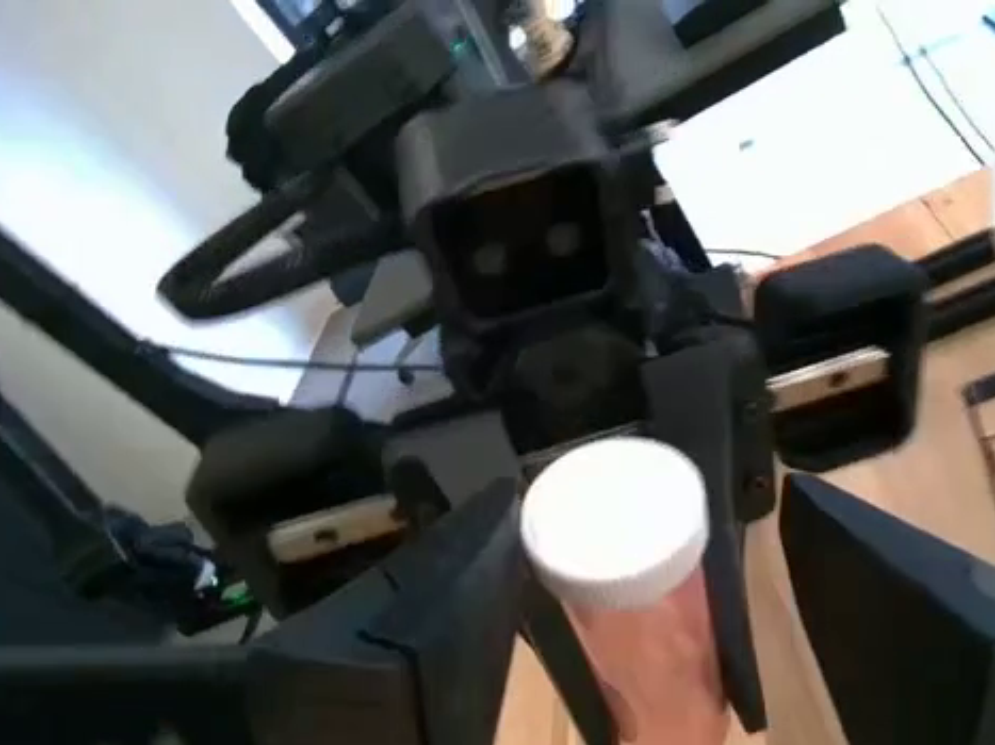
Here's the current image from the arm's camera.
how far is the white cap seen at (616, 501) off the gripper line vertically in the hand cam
0.4cm up
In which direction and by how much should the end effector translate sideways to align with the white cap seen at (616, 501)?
0.8cm left
